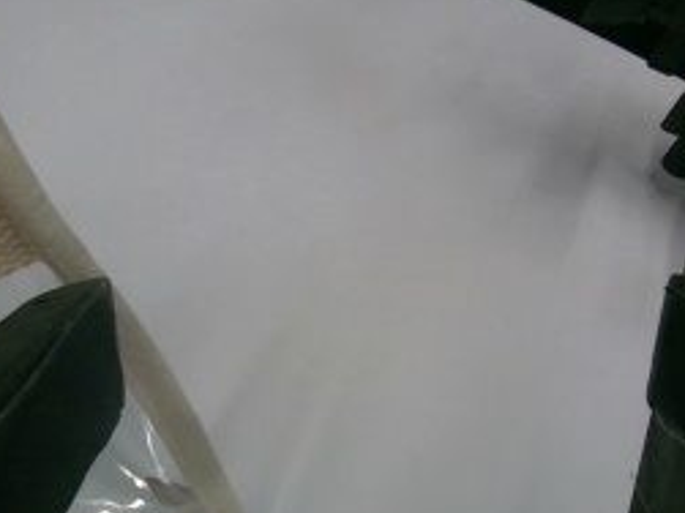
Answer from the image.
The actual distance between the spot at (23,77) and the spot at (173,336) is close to 199mm.
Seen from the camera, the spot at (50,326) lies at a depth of 72mm.
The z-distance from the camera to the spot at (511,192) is 395mm.
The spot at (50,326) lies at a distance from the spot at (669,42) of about 408mm.
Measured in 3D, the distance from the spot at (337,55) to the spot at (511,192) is 164mm.
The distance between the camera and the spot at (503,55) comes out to 494mm.
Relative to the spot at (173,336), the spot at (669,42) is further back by 98mm.
